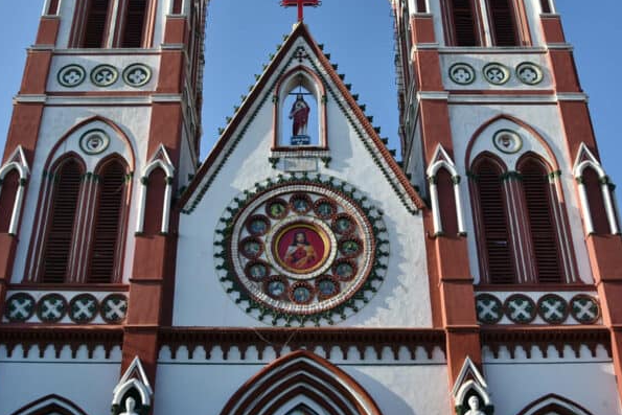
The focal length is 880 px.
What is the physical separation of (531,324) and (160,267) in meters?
9.06

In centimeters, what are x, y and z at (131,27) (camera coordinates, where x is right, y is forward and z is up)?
(-564, 2712, 564)

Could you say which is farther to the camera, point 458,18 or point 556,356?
point 458,18

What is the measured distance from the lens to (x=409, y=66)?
93.5ft

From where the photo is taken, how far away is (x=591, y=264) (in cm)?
2231

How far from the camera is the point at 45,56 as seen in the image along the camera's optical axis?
25560 millimetres

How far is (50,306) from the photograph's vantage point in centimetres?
2135

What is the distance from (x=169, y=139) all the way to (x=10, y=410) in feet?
26.9

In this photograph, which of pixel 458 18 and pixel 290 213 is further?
pixel 458 18

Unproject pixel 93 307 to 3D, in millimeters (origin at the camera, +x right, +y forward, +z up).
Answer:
(-5314, 21387, -2450)

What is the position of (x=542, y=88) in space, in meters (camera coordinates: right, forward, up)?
(6.62, 25.37, 3.43)

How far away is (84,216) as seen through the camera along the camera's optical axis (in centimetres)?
2312

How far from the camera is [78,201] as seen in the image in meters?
23.4

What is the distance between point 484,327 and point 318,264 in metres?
4.33

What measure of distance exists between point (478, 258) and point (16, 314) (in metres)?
11.5

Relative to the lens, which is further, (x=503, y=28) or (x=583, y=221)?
(x=503, y=28)

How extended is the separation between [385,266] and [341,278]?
1153 millimetres

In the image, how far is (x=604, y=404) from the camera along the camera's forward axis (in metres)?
20.4

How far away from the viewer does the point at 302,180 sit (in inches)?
926

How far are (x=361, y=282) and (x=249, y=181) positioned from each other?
4232 mm

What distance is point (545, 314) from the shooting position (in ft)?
70.7
